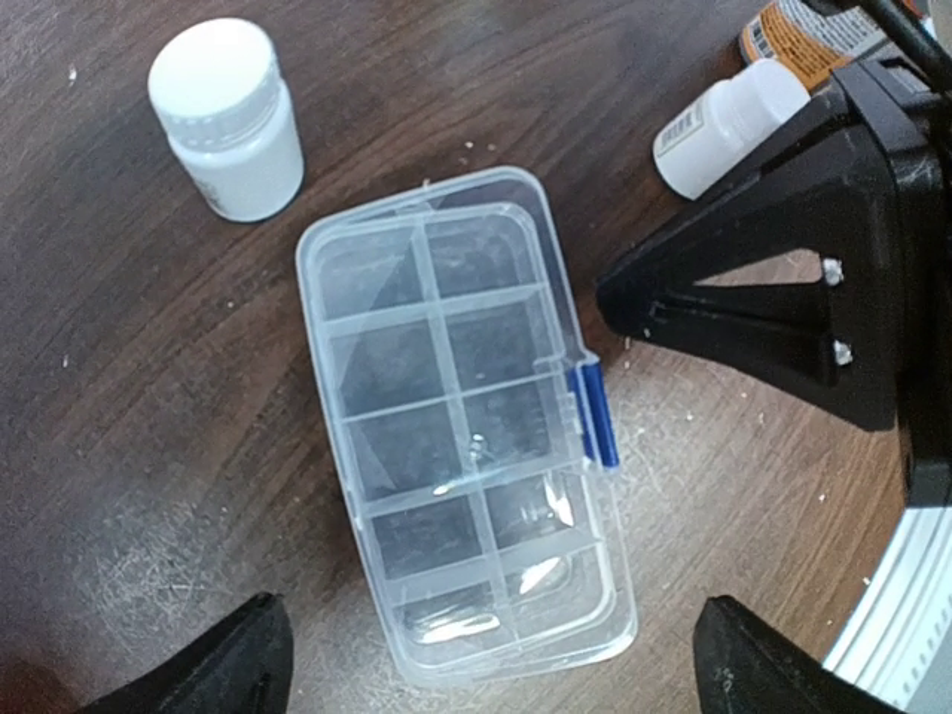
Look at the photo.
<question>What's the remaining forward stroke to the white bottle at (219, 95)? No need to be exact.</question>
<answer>Still 4 centimeters.</answer>
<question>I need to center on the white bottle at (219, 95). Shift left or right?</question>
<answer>Pretty sure it's left.</answer>
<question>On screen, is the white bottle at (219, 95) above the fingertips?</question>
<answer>Yes.</answer>
